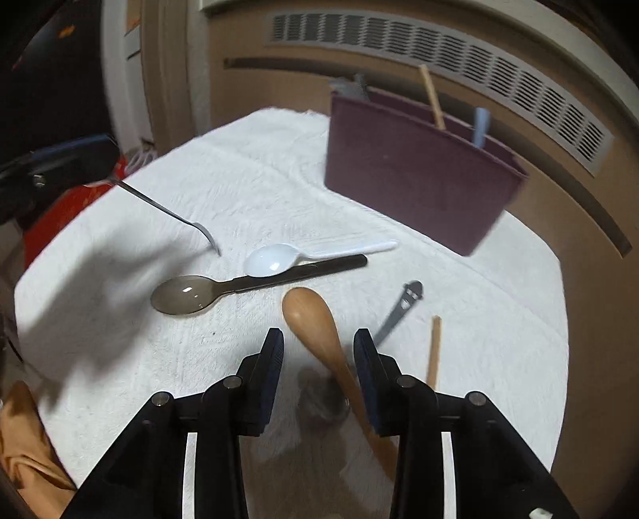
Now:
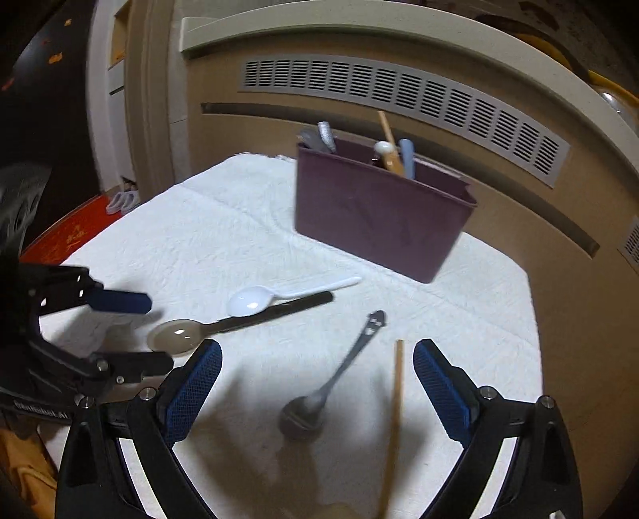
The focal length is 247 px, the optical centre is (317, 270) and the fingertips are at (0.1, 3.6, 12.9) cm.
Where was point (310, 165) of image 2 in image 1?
[344, 115]
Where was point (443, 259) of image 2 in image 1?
[486, 231]
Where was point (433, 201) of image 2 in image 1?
[483, 164]
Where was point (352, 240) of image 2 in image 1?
[388, 201]
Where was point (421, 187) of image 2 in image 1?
[470, 147]
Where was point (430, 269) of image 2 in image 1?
[470, 241]
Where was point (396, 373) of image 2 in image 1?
[431, 354]
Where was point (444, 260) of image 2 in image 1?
[486, 232]
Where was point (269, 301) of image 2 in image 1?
[294, 261]
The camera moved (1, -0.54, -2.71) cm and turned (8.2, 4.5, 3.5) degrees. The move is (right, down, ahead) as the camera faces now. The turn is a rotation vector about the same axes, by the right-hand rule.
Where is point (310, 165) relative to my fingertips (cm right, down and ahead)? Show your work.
Same point in image 1: (344, 115)
Lens distortion: too large to triangulate
Depth by eye ≈ 23.1 cm
Right of the camera ≈ -0.8 cm
Down from the camera ≈ -10.5 cm
Offset = (right, down, depth) - fingertips = (-0.8, -10.5, 23.1) - (0.1, 3.6, 12.9) = (-0.9, -14.1, 10.2) cm
Is that point where the fingertips would close? no
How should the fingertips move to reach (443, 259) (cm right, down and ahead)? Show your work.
Same point in image 1: (486, 231)
Lens distortion: too large to triangulate
Depth by eye ≈ 23.2 cm
Right of the camera ≈ 13.1 cm
Down from the camera ≈ -1.2 cm
Offset = (right, down, depth) - fingertips = (13.1, -1.2, 23.2) - (0.1, 3.6, 12.9) = (13.0, -4.8, 10.3) cm
Is that point where the fingertips would close? no
